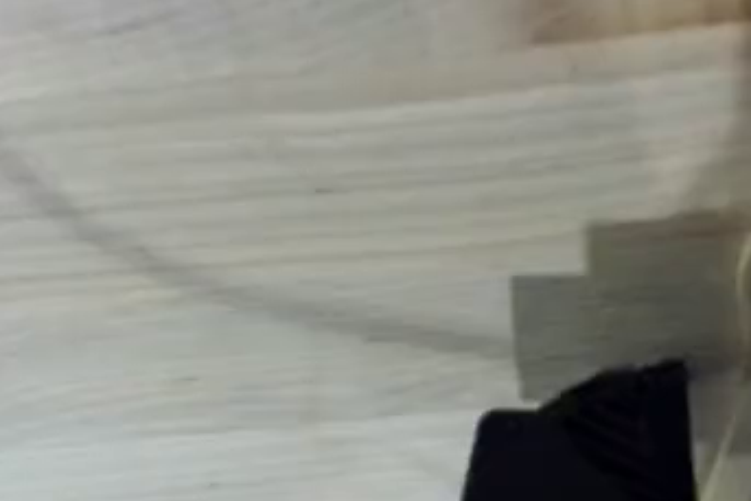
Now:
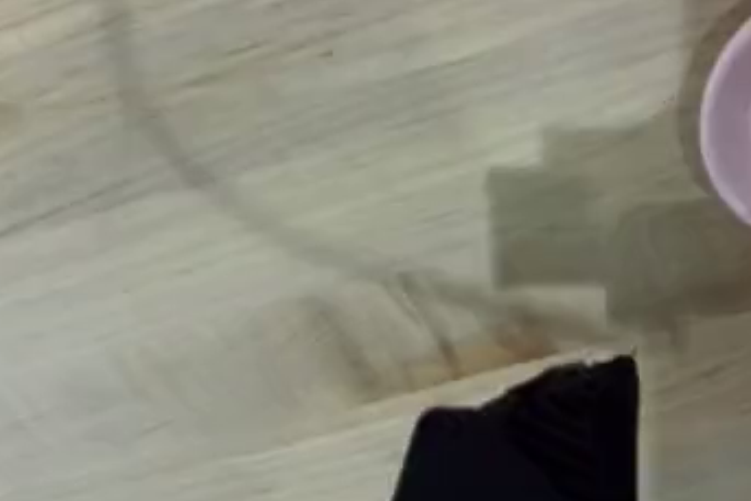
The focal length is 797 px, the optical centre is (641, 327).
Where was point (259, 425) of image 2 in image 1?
[337, 52]
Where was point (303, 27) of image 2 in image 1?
out of view
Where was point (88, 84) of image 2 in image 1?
out of view
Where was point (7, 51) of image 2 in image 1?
out of view
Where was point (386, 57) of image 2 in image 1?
out of view
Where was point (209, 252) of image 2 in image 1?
out of view
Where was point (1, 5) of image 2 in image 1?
out of view
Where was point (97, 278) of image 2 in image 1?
out of view
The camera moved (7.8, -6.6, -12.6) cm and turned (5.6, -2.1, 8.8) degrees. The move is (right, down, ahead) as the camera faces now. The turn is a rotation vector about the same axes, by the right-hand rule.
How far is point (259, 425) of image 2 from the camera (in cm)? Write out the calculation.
In image 1: (337, 52)
Lens distortion: small
Corrected for the turn = (337, 52) rotated by (-5.6, 2.1, -8.8) degrees = (346, 184)
Disparity in y = 184 − 425 = -241 px
Pixels from centre = 184 − 327 = -143 px
Depth = (focal length × move down − pixels from centre × move ahead) / disparity = (797 × (-6.6) − (-143) × (-12.6)) / (-241) = (-5260.2 − 1801.8) / (-241) = -7062 / (-241) = 29.3 cm
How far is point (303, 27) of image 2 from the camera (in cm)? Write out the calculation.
In image 1: out of view, so can't triangulate
Depth ≈ 22.9 cm
